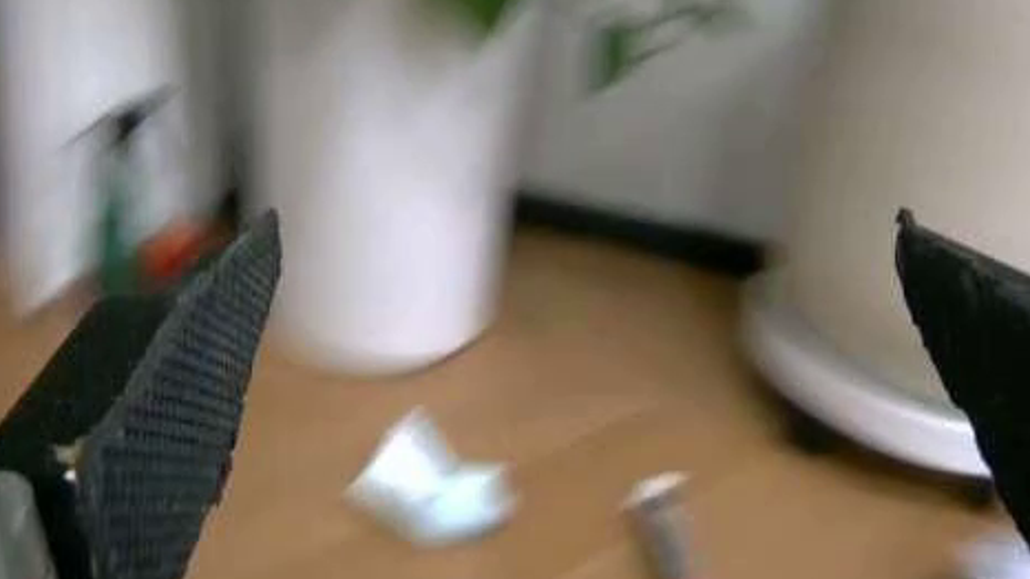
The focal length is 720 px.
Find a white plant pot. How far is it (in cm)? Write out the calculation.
Location: (374, 171)
Edge pixels: (253, 145), (511, 155)
Span in the image = √((511 − 253)² + (155 − 145)²) = 258 px
Physical span ≈ 34.0 cm
Depth = focal length × physical span / span in the image = 720 × 34.0 / 258 = 94.9 cm
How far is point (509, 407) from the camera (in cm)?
91.0
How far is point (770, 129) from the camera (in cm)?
132.6
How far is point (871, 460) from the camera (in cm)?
96.8
